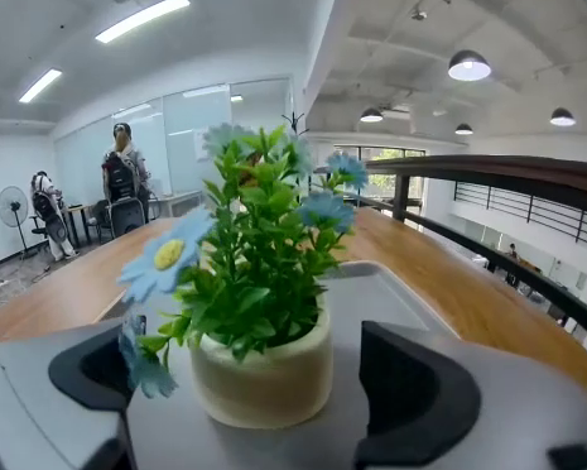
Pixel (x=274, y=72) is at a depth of 2.29 meters.
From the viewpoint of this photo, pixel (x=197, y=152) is 2.58 meters away.
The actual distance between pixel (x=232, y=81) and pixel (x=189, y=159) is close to 1.39 meters.
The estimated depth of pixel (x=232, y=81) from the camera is 2.27 meters.
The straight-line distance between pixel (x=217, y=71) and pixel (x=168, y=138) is 1.32 meters.
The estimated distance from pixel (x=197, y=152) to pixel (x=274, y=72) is 1.68 meters.
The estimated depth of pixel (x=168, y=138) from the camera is 2.44 meters.
